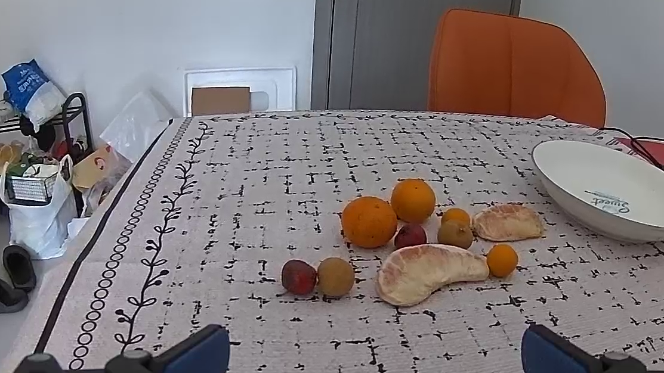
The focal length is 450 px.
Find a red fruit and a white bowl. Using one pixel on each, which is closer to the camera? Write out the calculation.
Red fruit: pixel (297, 276), depth ≈ 28.8 cm
White bowl: pixel (619, 195), depth ≈ 47.2 cm
Comparison: 28.8 < 47.2
Answer: red fruit
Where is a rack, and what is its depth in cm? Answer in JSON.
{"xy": [76, 106], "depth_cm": 151.7}
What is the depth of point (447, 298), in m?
0.307
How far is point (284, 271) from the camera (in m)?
0.291
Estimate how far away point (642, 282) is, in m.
0.336
